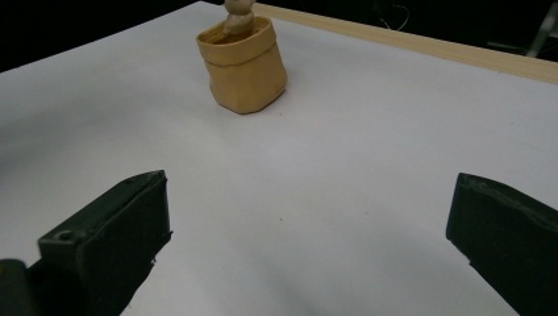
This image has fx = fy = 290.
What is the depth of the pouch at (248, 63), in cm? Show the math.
Real span ≈ 7.3 cm
Endpoints: (209, 75), (279, 55)
Span in pixels = √((279 - 209)² + (75 - 55)²) = 73 px
Distance = focal length × real span / span in pixels = 290 × 7.3 / 73 = 29.0 cm
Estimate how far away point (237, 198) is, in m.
0.225
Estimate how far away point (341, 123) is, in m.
0.273
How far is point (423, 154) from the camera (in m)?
0.230
